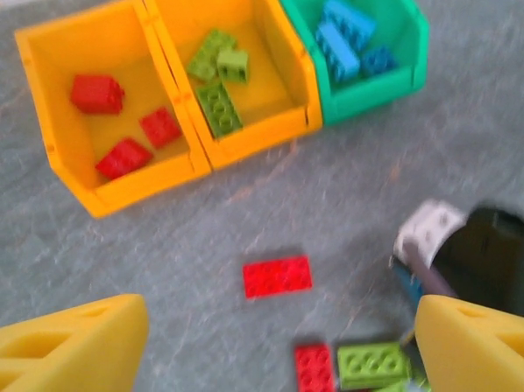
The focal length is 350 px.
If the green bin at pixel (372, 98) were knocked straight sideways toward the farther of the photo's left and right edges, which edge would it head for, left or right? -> left
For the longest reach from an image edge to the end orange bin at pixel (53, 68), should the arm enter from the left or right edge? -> right
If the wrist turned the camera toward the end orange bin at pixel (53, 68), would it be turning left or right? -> left
